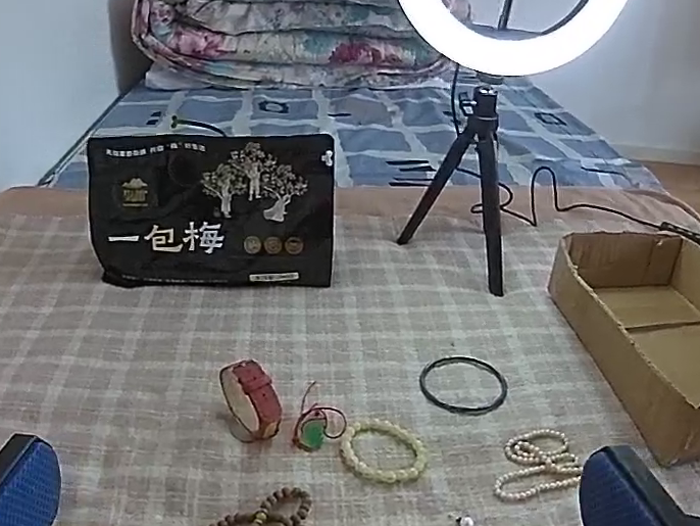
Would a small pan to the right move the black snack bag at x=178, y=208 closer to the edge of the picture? yes
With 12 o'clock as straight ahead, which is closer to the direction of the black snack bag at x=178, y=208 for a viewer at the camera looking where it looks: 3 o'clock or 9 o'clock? 9 o'clock
